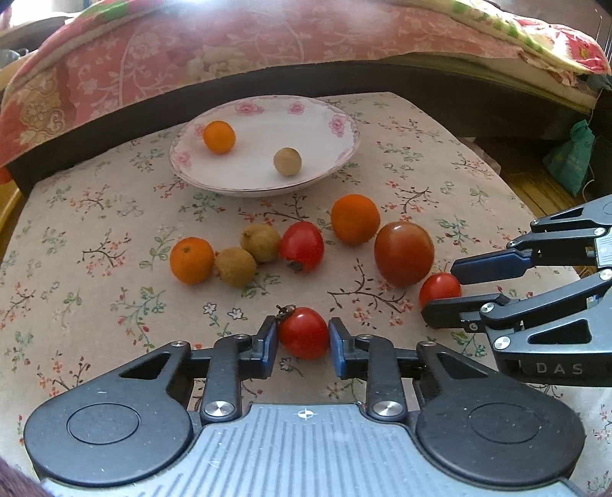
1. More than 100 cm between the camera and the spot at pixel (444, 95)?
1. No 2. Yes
1. No
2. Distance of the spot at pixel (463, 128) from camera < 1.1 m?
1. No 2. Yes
2. Yes
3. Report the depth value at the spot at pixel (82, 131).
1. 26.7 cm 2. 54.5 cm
1. 26.7 cm
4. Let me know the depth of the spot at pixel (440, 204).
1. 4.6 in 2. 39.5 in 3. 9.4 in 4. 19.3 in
3. 9.4 in
